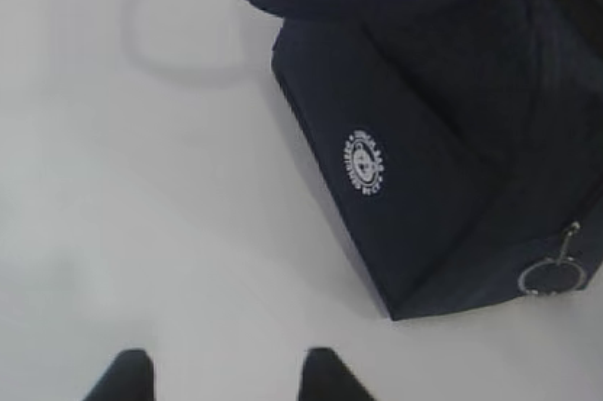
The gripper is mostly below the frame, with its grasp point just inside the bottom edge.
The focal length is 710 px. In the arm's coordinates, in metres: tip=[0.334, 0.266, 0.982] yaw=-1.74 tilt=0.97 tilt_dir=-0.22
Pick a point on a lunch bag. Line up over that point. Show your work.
Lunch bag: pixel (460, 135)
Going straight down, the gripper lands: below the picture
Error right in the picture ~ 0.116 m
Error up in the picture ~ 0.170 m
Picture right, in the arm's axes = (cos(yaw), sin(yaw)) = (cos(-1.74), sin(-1.74)) = (-0.168, -0.986)
Picture up, in the arm's axes = (-sin(yaw), cos(yaw)) = (0.986, -0.168)
Move = error right * picture right + error up * picture up = 0.116 * (-0.168, -0.986) + 0.170 * (0.986, -0.168) = (0.148, -0.143) m
New position = tip + move = (0.334, 0.266) + (0.148, -0.143) = (0.482, 0.123) m
Distance to move = sqrt(0.148**2 + (-0.143)**2) = 0.206 m
Already lined up (within 0.02 m)? 0.206 >= 0.02, so no
